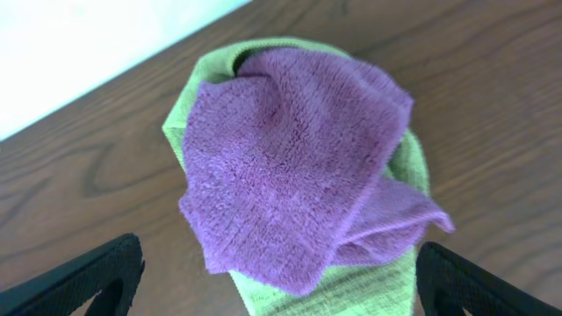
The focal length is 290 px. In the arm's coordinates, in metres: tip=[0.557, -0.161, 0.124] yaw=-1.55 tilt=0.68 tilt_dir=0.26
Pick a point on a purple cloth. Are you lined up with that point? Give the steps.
Purple cloth: pixel (293, 209)
Where the gripper would land if it went straight down: (305, 243)
Error right in the picture ≈ -0.007 m
Error up in the picture ≈ 0.021 m
Picture right, in the arm's axes = (cos(yaw), sin(yaw)) = (cos(-1.55), sin(-1.55)) = (0.021, -1.000)
Picture up, in the arm's axes = (-sin(yaw), cos(yaw)) = (1.000, 0.021)
Move = error right * picture right + error up * picture up = -0.007 * (0.021, -1.000) + 0.021 * (1.000, 0.021) = (0.021, 0.007) m
Goal = tip + move = (0.557, -0.161) + (0.021, 0.007) = (0.578, -0.154) m
Length of the move = sqrt(0.021^2 + 0.007^2) = 0.022 m
Lined up (within 0.02 m)? 0.022 >= 0.02, so no
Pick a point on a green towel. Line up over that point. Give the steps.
Green towel: pixel (371, 290)
Where the gripper would land if it went straight down: (305, 243)
Error right in the picture ≈ 0.041 m
Error up in the picture ≈ -0.030 m
Picture right, in the arm's axes = (cos(yaw), sin(yaw)) = (cos(-1.55), sin(-1.55)) = (0.021, -1.000)
Picture up, in the arm's axes = (-sin(yaw), cos(yaw)) = (1.000, 0.021)
Move = error right * picture right + error up * picture up = 0.041 * (0.021, -1.000) + (-0.030) * (1.000, 0.021) = (-0.029, -0.042) m
Goal = tip + move = (0.557, -0.161) + (-0.029, -0.042) = (0.528, -0.203) m
Length of the move = sqrt((-0.029)^2 + (-0.042)^2) = 0.051 m
Lined up already (within 0.02 m)? 0.051 >= 0.02, so no
